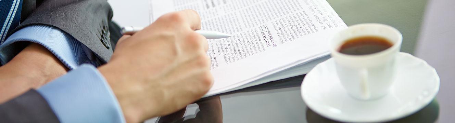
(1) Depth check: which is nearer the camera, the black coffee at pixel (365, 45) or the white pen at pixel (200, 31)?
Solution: The black coffee
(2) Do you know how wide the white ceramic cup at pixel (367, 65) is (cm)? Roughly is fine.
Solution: 7 cm
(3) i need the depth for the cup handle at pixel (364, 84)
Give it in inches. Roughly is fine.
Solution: 22 in
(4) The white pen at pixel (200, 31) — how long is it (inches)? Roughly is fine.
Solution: 6 in
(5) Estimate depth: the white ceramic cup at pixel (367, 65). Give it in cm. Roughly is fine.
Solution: 54 cm
